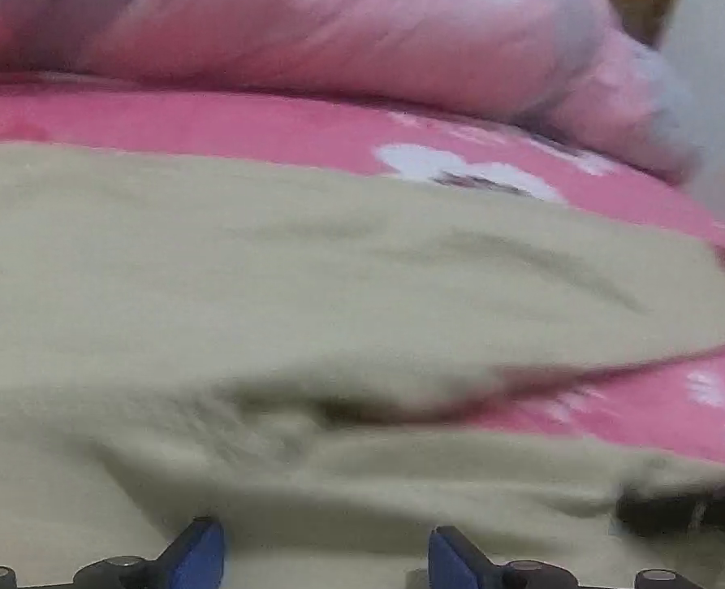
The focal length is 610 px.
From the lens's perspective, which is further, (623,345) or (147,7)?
(147,7)

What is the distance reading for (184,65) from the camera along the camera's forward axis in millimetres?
514

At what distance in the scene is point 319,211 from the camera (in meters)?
0.342

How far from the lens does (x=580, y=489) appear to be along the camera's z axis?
187mm

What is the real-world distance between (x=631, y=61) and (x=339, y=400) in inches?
36.04

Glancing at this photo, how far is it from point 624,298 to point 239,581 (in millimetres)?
337

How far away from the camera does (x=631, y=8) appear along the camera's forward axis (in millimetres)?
1927

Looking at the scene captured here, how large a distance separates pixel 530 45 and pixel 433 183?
33.9 cm

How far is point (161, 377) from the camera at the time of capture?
0.541ft

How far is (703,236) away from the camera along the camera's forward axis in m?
0.710

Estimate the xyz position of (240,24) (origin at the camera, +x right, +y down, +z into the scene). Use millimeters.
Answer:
(-104, -245, 502)

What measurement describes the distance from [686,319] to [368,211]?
244 millimetres

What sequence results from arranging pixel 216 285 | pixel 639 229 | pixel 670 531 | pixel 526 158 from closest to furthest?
pixel 670 531 < pixel 216 285 < pixel 639 229 < pixel 526 158

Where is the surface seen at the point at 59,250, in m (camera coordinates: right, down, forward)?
(-0.120, -0.021, 0.223)

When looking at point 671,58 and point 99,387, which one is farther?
point 671,58

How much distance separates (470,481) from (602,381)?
5.34 inches

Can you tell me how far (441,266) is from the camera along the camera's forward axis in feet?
1.097

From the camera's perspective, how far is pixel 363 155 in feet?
1.610

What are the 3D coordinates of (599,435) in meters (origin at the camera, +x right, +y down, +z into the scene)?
(0.104, 0.058, 0.245)

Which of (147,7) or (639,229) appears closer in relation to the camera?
(147,7)

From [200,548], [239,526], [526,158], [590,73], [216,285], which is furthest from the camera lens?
[590,73]

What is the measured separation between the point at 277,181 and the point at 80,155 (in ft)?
0.389

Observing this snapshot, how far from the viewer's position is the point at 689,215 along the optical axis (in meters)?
0.794
